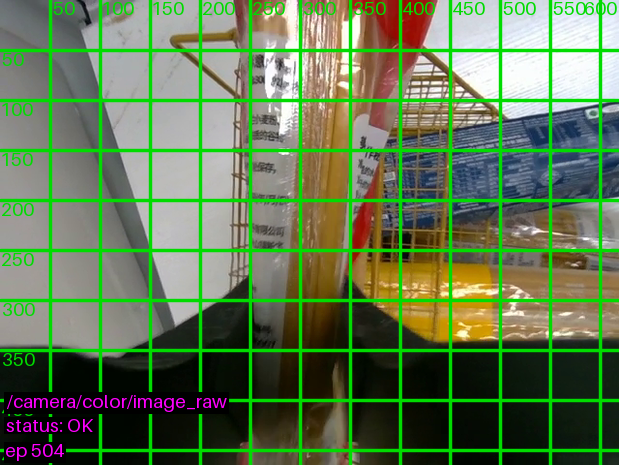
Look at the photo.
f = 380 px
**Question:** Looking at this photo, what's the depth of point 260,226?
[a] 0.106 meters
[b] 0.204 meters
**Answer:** a

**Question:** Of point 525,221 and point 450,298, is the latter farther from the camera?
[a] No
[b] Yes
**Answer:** a

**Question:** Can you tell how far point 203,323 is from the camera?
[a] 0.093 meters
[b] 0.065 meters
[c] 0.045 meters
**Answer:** a

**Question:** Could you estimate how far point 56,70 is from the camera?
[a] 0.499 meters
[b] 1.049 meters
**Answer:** a

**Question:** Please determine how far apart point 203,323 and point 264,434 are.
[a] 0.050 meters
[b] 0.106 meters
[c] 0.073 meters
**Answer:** a

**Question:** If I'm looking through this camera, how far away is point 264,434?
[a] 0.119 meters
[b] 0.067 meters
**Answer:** a

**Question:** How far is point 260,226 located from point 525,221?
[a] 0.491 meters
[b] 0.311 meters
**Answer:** b

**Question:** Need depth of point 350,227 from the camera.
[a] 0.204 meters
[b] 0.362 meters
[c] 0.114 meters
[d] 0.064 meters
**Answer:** c

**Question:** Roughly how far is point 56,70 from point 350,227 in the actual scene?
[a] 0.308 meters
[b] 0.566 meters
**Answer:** b

